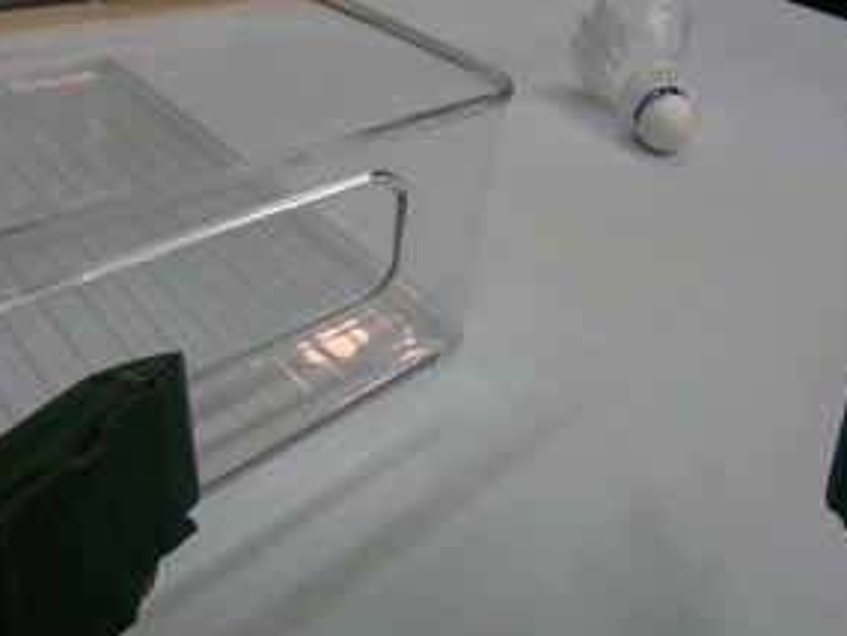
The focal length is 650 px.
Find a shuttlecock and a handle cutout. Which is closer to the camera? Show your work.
Shuttlecock: pixel (637, 69), depth ~ 30.6 cm
Handle cutout: pixel (164, 274), depth ~ 19.6 cm
Compare the depths: 19.6 < 30.6
Closer: handle cutout
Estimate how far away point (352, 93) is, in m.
0.306
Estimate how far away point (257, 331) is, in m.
0.184
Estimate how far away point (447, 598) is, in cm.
13.5
